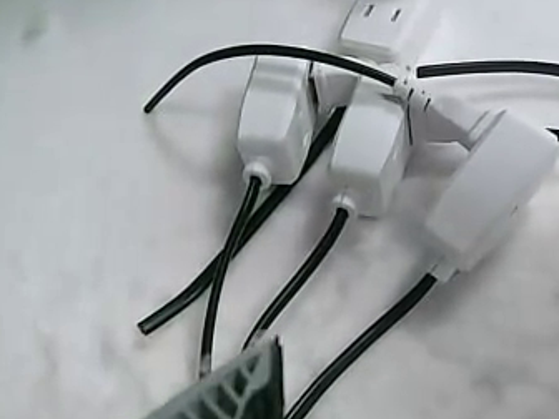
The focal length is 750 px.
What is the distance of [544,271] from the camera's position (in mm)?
238

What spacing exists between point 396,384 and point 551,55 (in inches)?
5.83

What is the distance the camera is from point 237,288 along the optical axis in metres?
0.263

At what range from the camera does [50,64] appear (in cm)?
35.9

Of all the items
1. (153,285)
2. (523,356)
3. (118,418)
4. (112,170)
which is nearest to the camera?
(523,356)

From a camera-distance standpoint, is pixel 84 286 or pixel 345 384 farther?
pixel 84 286

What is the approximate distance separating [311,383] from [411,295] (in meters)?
0.042

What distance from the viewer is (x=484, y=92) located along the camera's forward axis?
287mm

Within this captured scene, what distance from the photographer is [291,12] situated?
1.119 ft

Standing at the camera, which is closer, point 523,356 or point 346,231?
point 523,356

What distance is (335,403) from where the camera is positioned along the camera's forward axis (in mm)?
230

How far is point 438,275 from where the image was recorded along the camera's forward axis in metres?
0.232

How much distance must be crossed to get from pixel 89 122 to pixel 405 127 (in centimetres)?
14.4

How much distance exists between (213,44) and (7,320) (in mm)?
147

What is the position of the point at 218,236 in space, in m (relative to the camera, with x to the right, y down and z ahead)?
(-0.022, 0.010, 0.278)

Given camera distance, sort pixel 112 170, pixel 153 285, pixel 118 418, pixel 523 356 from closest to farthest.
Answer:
1. pixel 523 356
2. pixel 118 418
3. pixel 153 285
4. pixel 112 170

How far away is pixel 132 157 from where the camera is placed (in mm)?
312

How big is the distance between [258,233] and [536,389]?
110 millimetres

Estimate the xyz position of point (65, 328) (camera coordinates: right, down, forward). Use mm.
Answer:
(-75, 42, 270)

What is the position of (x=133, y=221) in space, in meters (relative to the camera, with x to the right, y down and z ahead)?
(-0.056, 0.005, 0.291)

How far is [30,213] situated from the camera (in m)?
0.306

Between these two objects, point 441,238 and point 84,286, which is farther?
point 84,286

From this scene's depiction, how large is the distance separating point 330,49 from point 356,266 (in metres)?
0.110
